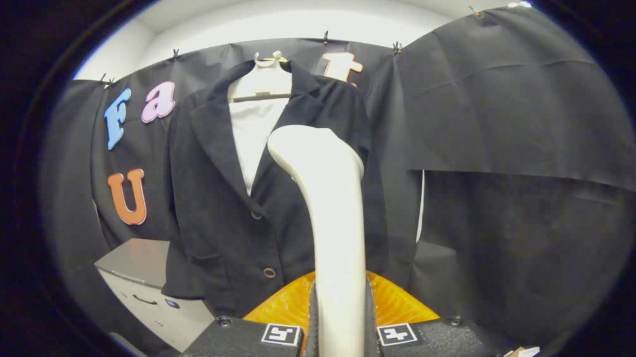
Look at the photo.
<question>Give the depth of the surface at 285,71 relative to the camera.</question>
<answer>375 mm.</answer>
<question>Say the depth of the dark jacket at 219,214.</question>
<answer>317 mm.</answer>
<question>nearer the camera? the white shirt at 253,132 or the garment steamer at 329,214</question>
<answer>The garment steamer.</answer>
